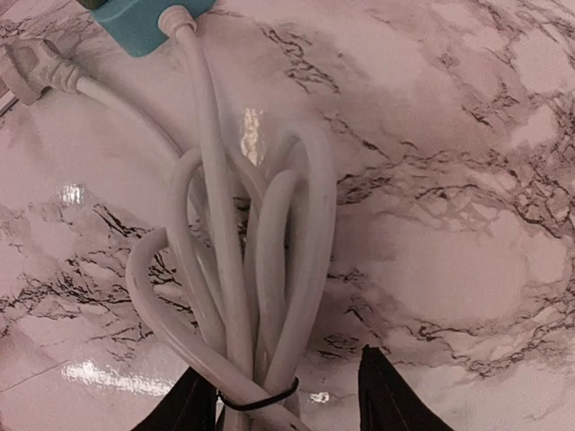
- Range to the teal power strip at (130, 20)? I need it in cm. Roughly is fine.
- 9 centimeters, roughly.
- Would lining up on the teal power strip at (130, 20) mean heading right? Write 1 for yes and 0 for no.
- 0
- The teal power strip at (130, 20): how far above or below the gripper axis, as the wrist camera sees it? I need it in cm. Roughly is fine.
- The teal power strip at (130, 20) is 11 centimeters up.
